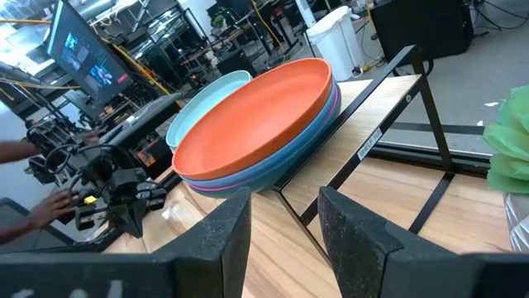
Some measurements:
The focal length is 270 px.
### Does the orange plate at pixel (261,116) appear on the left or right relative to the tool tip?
Left

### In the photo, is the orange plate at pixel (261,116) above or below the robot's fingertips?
Above

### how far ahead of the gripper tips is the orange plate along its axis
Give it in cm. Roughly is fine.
About 25cm

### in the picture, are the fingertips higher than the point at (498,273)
Yes

